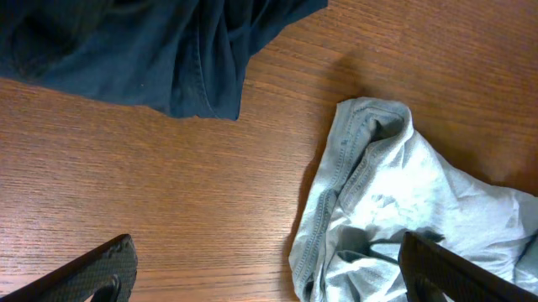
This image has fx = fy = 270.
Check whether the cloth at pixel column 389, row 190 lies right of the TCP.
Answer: Yes.
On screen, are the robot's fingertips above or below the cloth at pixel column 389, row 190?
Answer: Below.
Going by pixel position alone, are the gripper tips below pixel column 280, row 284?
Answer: No.
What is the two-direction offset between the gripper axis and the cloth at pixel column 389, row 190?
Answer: Right by 8.3 cm, down by 3.4 cm.
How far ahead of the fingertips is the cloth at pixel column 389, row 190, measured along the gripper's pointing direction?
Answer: 8.6 cm.
